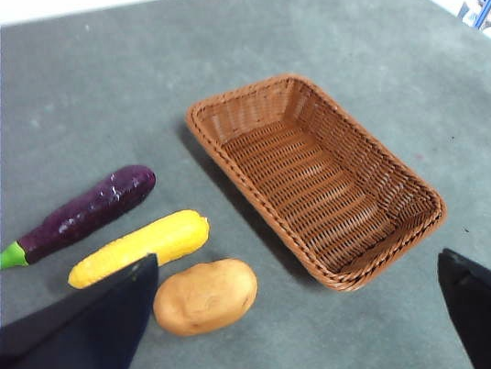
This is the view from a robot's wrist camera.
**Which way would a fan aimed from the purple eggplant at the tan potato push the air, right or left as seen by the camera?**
right

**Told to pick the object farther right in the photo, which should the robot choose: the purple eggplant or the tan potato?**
the tan potato

